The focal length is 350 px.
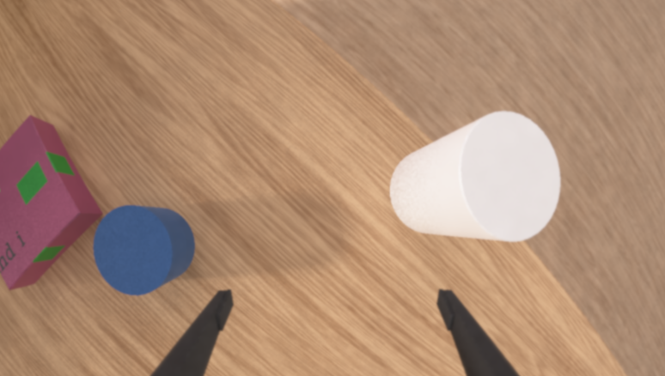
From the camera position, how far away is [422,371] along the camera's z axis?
0.202 metres

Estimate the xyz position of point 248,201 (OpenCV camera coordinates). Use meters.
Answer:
(-0.047, 0.007, 0.197)

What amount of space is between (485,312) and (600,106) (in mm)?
1258

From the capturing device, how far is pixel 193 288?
0.618 feet

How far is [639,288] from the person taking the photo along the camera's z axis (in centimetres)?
99.4

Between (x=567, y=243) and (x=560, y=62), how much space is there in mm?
618

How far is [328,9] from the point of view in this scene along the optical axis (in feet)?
2.953

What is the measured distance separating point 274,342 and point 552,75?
1.208m

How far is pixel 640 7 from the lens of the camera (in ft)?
3.775

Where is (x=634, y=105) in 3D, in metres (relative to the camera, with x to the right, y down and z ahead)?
(1.242, -0.345, 1.058)

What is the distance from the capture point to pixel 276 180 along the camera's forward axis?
0.200m

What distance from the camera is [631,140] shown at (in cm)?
103.5

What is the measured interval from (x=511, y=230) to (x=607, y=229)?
1.250 m

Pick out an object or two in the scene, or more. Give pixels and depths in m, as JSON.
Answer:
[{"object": "cylinder", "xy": [143, 248], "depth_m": 0.146}, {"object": "box", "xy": [31, 203], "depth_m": 0.151}]

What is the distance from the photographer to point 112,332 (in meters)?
0.178
